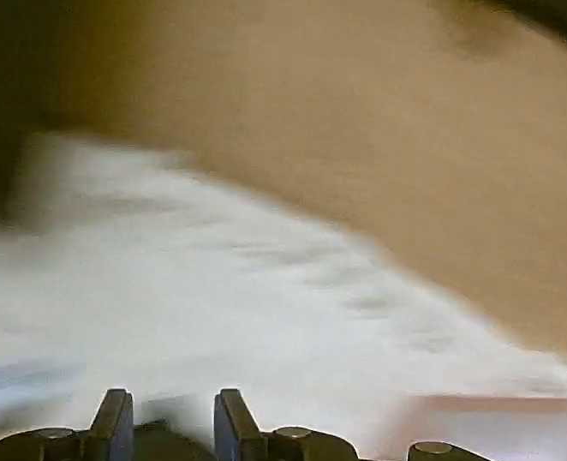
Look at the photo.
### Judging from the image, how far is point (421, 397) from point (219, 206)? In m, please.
0.196 m

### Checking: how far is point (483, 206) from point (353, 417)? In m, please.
0.180 m

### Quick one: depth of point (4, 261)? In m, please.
0.362 m

